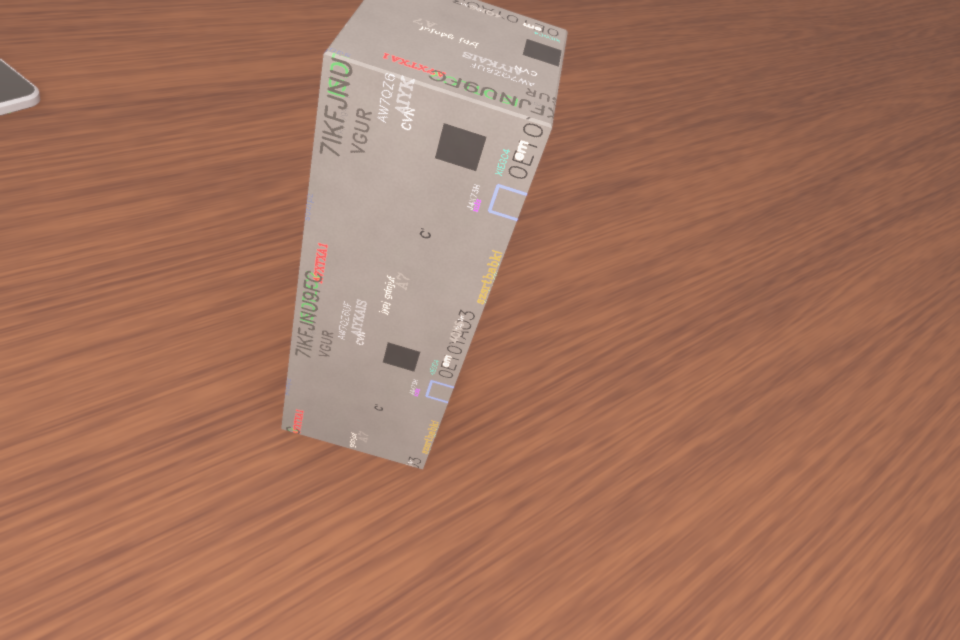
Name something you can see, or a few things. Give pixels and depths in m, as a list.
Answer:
- box (411, 211): 0.241 m

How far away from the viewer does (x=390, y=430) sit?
0.327m

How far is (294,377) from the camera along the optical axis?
0.312 m

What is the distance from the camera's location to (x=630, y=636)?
31.5 cm

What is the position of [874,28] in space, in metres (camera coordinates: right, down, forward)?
(0.585, -0.432, 1.064)

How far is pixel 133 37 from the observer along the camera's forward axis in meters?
0.536

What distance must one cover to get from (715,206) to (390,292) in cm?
40.0

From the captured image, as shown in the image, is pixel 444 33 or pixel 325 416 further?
pixel 325 416

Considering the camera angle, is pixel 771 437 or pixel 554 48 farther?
pixel 771 437

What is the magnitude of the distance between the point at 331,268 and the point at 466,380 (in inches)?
5.69

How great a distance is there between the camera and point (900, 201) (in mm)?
685

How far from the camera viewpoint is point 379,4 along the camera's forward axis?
0.781 ft

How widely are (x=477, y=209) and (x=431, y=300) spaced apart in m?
0.046

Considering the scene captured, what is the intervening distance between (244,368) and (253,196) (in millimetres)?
138

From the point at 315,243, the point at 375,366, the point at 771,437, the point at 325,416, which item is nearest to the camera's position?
the point at 315,243

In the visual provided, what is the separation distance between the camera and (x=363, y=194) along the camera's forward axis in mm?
240

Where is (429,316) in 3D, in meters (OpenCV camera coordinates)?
(-0.019, -0.001, 0.274)

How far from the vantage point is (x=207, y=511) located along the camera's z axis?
11.97 inches
